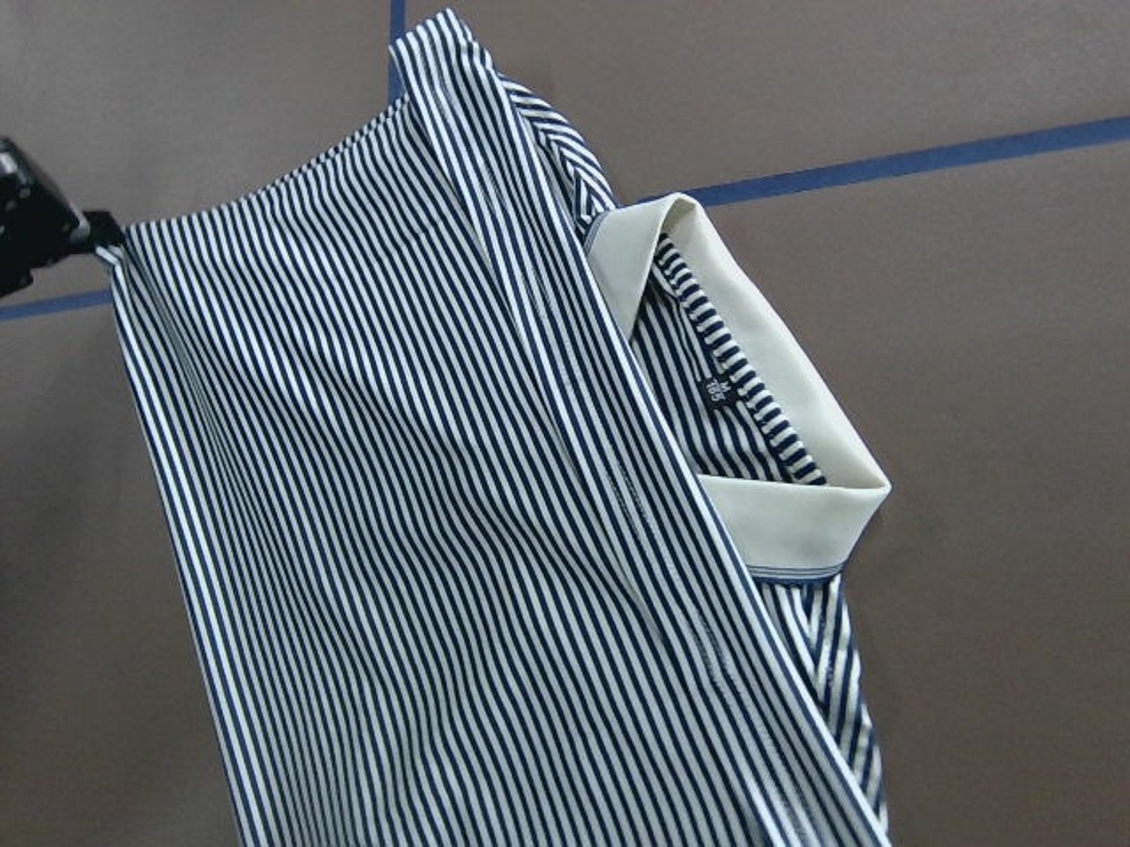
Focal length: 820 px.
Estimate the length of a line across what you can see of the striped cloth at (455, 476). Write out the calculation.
Actual size ≈ 30.5 cm
Edges: (174, 546), (822, 387)
Apparent size = √((822 - 174)² + (546 - 387)²) = 667 px
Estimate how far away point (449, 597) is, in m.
0.344
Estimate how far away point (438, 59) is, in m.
0.400
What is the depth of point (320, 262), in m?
0.394
